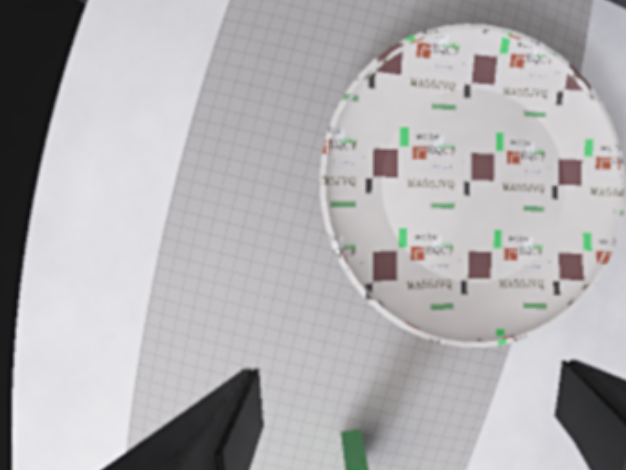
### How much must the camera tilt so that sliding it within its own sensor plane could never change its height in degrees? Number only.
4

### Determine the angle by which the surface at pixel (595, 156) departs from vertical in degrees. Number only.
64

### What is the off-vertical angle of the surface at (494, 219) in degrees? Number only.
90

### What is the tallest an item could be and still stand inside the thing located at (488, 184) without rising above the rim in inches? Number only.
0.7

